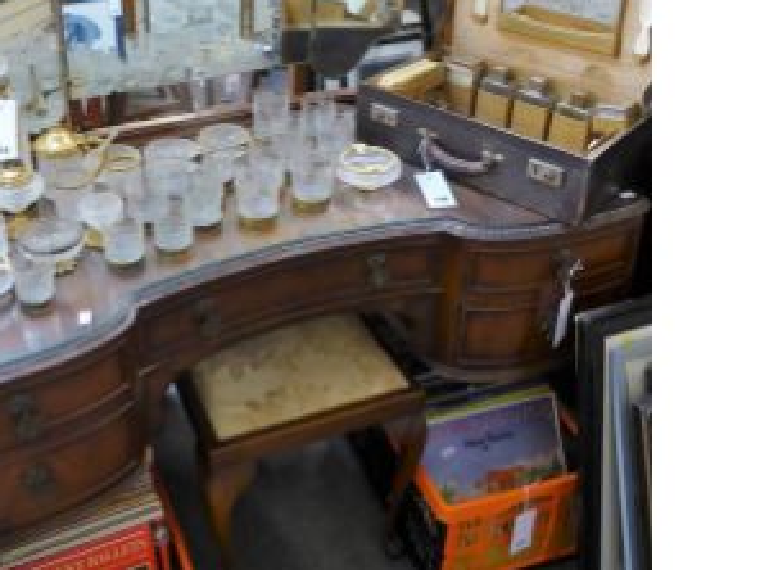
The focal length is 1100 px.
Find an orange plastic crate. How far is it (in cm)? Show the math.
Position in the image: (489, 530)
Endpoints: (406, 540), (573, 519)
Size in pixels = sqrt((573 - 406)^2 + (540 - 519)^2) = 168 px
Physical size: about 30.4 cm
Distance = focal length * physical size / size in pixels = 1100 * 30.4 / 168 = 199.0 cm
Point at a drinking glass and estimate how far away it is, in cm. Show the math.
Position in the image: (258, 188)
Endpoints: (258, 229), (260, 152)
Size in pixels = sqrt((260 - 258)^2 + (229 - 152)^2) = 77 px
Physical size: about 12.3 cm
Distance = focal length * physical size / size in pixels = 1100 * 12.3 / 77 = 175.7 cm
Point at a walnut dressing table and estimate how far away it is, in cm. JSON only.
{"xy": [160, 319], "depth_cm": 163.2}
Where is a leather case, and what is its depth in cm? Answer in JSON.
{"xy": [527, 57], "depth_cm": 196.6}
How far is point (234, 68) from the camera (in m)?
2.027
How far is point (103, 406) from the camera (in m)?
1.594
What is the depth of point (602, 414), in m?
1.832
